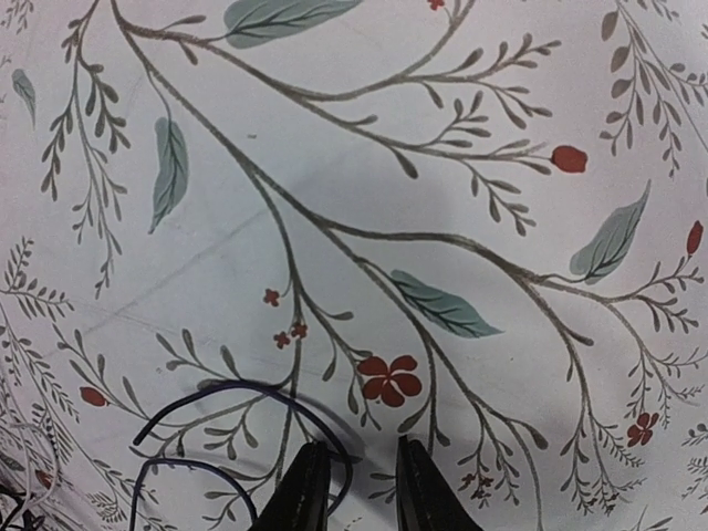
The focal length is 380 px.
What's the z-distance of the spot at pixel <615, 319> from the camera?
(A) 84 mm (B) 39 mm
A
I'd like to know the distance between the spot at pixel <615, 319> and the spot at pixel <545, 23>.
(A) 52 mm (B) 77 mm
B
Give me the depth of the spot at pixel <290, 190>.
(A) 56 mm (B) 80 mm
B
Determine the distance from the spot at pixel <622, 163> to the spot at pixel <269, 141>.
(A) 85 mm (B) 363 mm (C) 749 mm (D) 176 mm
A
